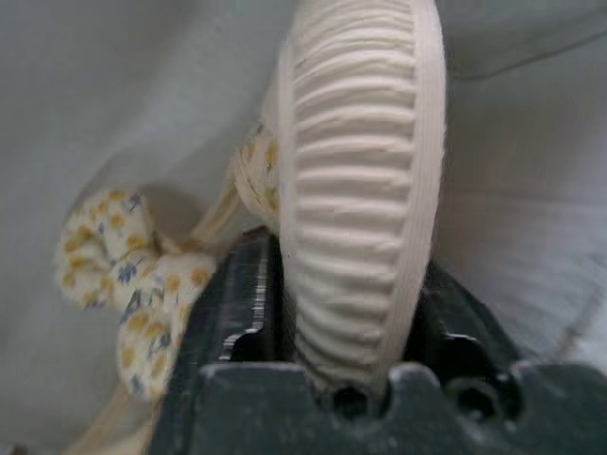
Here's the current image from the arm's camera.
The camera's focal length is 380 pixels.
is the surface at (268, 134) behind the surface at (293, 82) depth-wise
yes
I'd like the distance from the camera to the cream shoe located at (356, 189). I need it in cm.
approx. 5.9cm
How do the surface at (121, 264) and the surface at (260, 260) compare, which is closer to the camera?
the surface at (260, 260)
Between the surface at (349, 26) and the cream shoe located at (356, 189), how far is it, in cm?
approx. 2.8cm
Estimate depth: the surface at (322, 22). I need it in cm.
approx. 6.5cm
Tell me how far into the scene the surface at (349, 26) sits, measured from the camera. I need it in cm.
approx. 6.2cm
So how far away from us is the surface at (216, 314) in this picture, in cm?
approx. 6.4cm
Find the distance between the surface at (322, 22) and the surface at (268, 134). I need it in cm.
approx. 2.9cm
